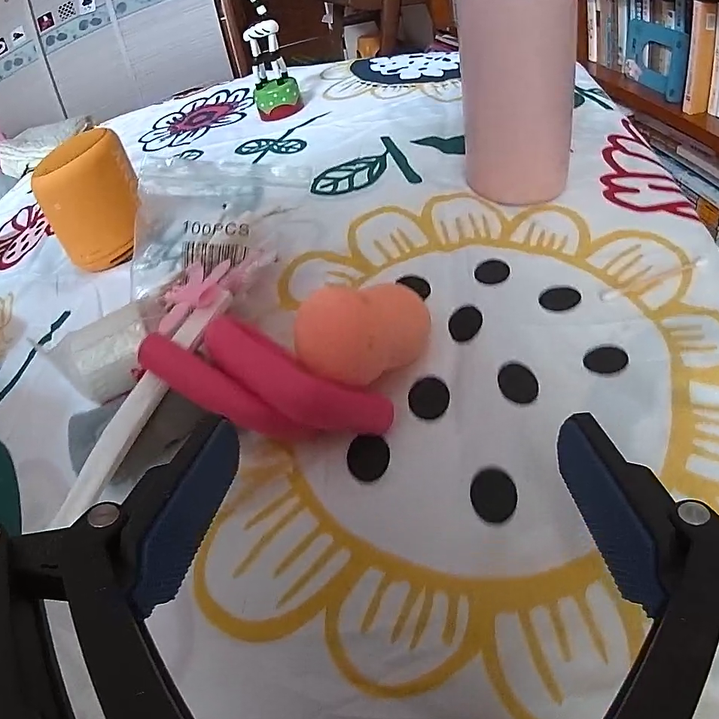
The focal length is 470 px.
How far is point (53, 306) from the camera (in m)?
0.253
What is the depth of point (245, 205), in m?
0.222
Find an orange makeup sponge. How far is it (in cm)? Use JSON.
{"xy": [350, 336], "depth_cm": 15.5}
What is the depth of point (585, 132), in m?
0.323
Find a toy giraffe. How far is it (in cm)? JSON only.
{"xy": [278, 99], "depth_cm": 40.6}
